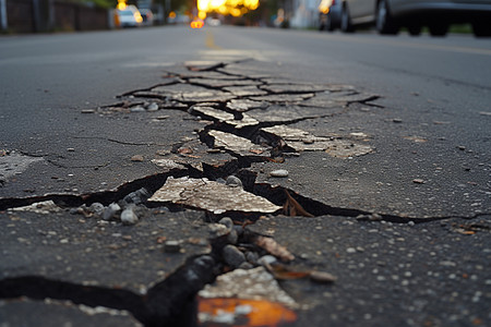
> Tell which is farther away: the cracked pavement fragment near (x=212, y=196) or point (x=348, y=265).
The cracked pavement fragment near (x=212, y=196) lies farther out.
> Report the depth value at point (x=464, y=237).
Somewhere near 137 cm.
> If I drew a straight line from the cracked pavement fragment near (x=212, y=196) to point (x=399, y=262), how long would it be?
Looks like 43 cm.
